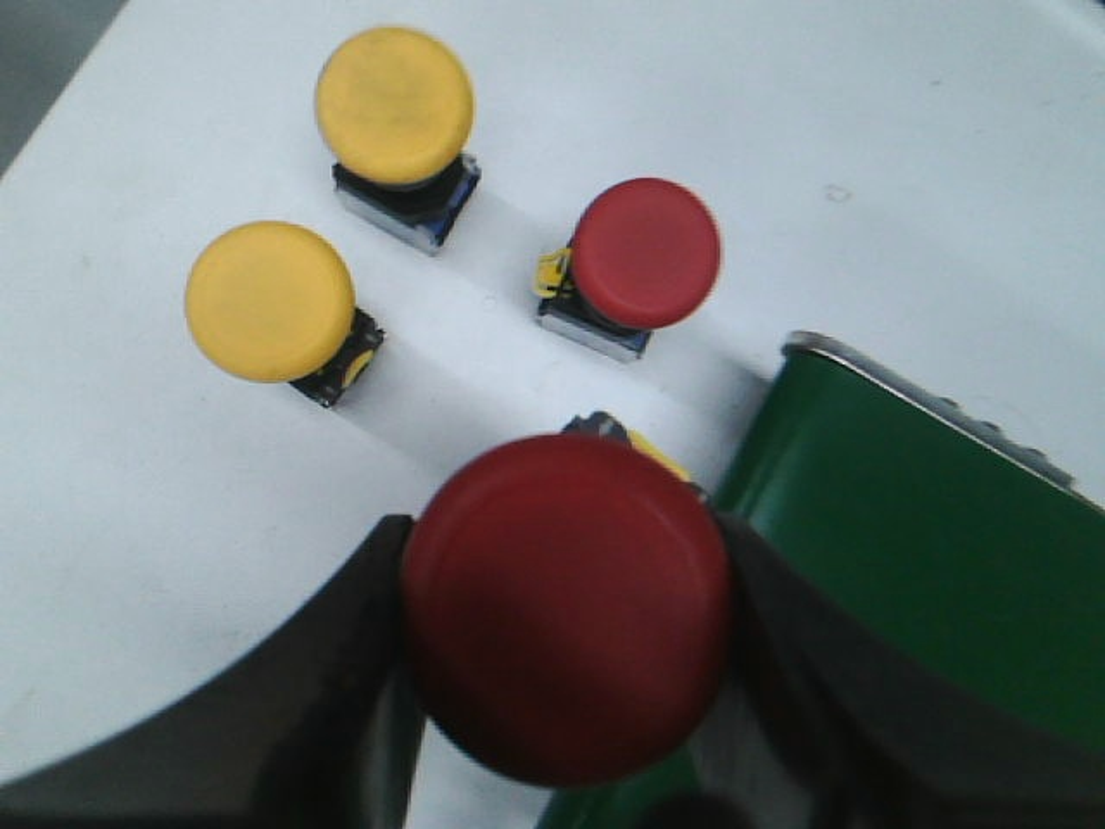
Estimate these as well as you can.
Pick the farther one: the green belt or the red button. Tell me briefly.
Farther: the green belt

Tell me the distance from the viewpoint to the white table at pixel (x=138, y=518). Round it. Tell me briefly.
About 26 cm from the camera.

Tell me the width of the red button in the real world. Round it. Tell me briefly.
That'd be about 4 cm.

